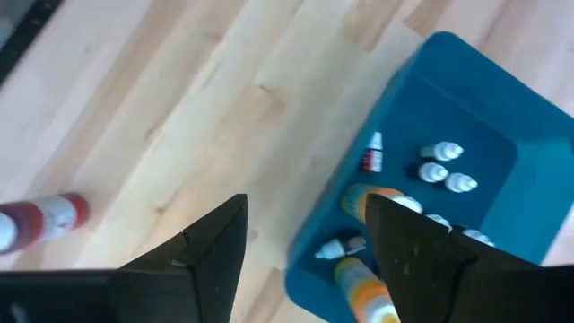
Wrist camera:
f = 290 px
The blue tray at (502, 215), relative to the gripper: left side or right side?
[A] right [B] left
A
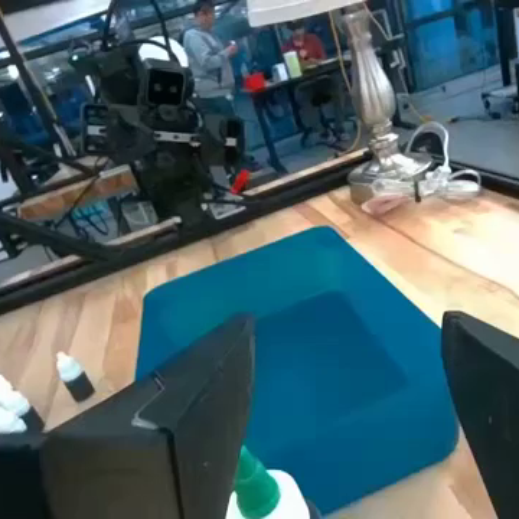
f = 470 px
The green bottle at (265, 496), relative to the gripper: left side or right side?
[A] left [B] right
A
